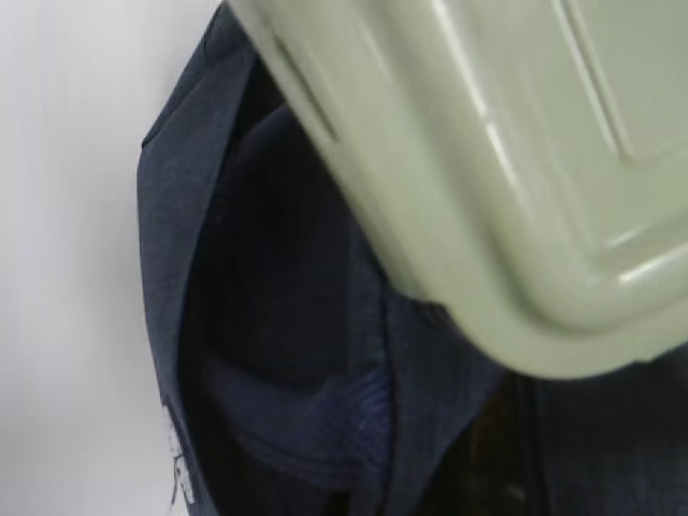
Input: Between the point at (87, 196) and the point at (71, 257), how far is it in centimetres?
Output: 3.7 centimeters.
Input: Checking: how far is the point at (87, 196) from my camera right now in centimetres?
Output: 31.5 centimeters.
Input: How far from the camera would you say the point at (96, 233) is in centimetres?
Output: 31.3 centimeters.
Input: depth from camera for the point at (115, 32)
Report lengths in centimetres.
Output: 33.1 centimeters.
Input: Depth estimate for the point at (22, 396), please. Report lengths in centimetres.
Output: 29.9 centimeters.
